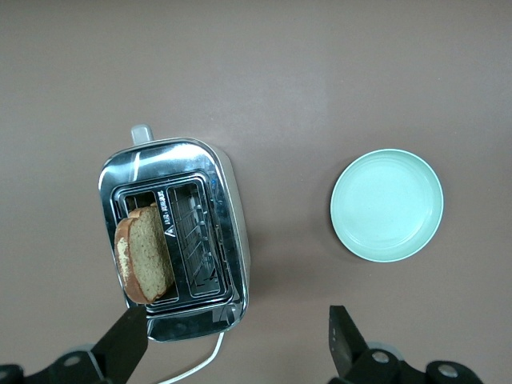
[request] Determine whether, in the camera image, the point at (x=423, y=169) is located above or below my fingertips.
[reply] Above
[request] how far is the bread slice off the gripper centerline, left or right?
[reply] Left: 0.121m
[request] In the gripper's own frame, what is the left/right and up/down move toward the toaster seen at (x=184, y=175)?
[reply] Left: 0.076m, up: 0.068m
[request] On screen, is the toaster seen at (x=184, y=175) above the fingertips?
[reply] Yep
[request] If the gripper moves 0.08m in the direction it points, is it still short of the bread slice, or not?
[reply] Yep
